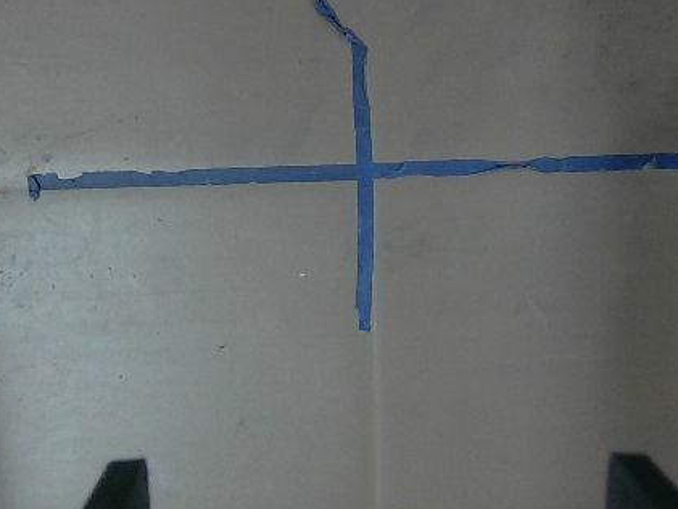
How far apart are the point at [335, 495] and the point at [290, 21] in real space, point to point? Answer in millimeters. 305 millimetres
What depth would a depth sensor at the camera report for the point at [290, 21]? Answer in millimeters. 440 millimetres
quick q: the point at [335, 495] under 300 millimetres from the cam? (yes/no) no
